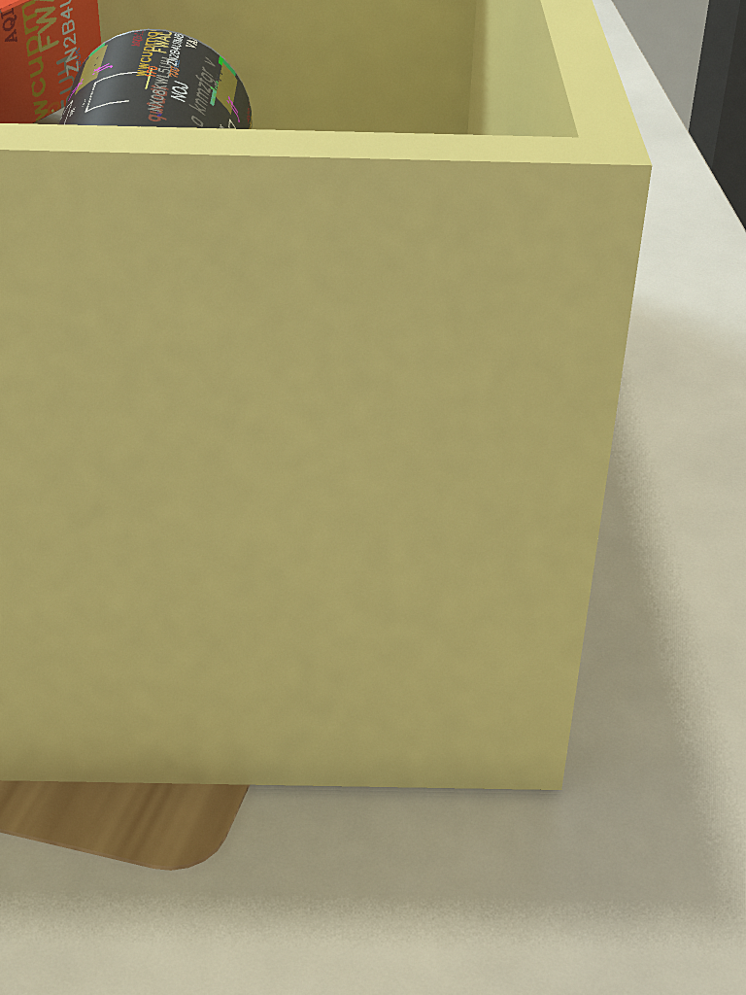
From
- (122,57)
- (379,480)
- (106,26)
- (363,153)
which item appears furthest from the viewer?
(106,26)

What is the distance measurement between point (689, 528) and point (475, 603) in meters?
0.15

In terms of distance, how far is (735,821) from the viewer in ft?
1.25

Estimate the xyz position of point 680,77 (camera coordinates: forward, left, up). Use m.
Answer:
(3.025, -0.615, 0.841)

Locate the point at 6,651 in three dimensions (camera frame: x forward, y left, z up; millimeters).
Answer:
(357, 87, -36)

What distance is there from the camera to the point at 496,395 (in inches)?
12.40

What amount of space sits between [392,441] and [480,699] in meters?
0.08

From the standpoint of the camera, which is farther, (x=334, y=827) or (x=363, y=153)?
(x=334, y=827)

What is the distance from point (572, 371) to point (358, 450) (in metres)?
0.05

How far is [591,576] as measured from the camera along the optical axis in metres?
0.34

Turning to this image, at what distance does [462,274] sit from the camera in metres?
0.30

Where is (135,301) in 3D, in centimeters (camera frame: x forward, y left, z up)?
(30.2, 4.7, 3.9)

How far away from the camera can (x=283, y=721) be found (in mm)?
371

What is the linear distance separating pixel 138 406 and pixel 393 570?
70mm

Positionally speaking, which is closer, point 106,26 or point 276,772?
point 276,772

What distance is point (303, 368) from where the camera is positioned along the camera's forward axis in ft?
1.02

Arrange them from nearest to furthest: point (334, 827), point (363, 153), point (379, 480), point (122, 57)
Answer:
point (363, 153), point (379, 480), point (334, 827), point (122, 57)

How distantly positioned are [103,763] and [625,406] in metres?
0.24

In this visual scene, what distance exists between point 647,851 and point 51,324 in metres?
0.19

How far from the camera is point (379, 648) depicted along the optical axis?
35.6 centimetres

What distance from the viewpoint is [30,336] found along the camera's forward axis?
1.005 feet

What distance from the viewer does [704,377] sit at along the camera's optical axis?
552 millimetres
